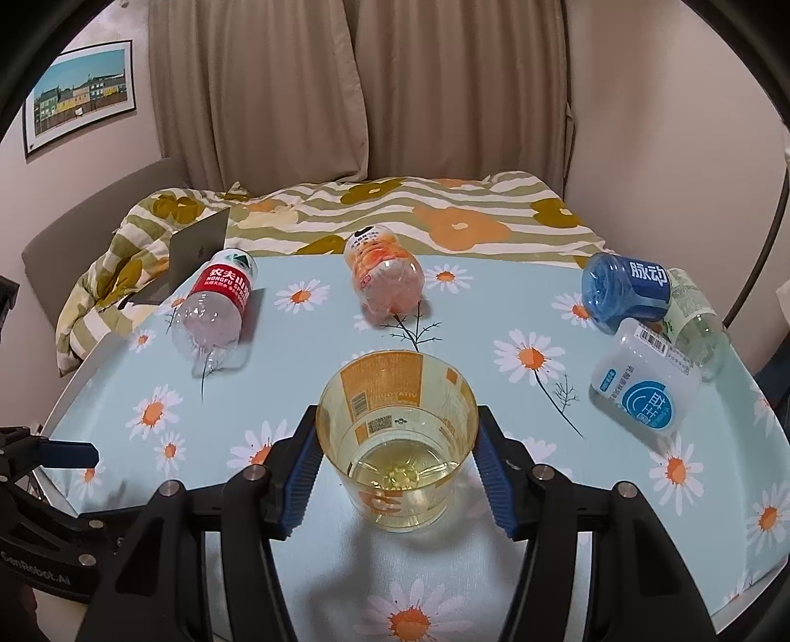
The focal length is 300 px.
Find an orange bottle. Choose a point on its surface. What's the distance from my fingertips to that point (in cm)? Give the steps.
Where the fingertips would meet: pixel (398, 420), depth ≈ 12.9 cm
Orange bottle: pixel (385, 276), depth ≈ 23.7 cm
Forward = object depth - fingertip depth = 23.7 - 12.9 = 10.8 cm
Right of the fingertips ≈ -0.9 cm
Down from the fingertips ≈ -8.4 cm
Total distance = sqrt(forward^2 + right^2 + down^2) = sqrt(10.8^2 + (-0.9)^2 + (-8.4)^2) = 13.7 cm
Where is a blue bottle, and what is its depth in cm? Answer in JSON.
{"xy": [627, 292], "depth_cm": 21.2}
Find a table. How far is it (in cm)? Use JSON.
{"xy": [493, 296], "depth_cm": 28.7}
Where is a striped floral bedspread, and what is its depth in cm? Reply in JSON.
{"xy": [444, 218], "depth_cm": 87.3}
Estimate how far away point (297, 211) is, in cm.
101.8
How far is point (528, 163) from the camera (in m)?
1.26
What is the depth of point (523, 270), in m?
0.32
